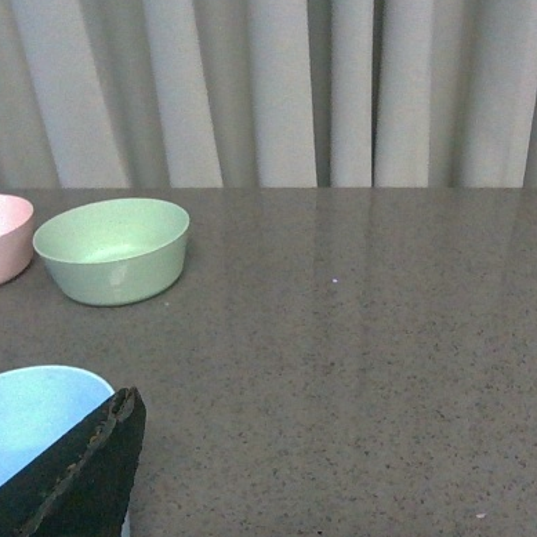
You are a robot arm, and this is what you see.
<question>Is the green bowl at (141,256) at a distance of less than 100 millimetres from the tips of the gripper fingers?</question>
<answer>No</answer>
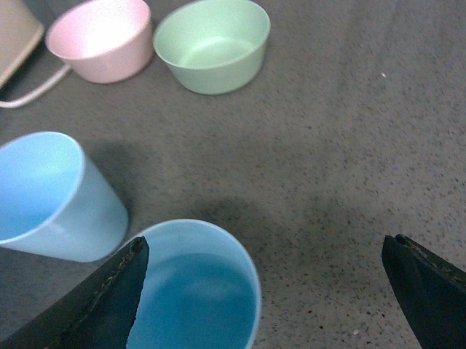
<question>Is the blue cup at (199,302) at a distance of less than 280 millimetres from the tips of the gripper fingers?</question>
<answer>Yes</answer>
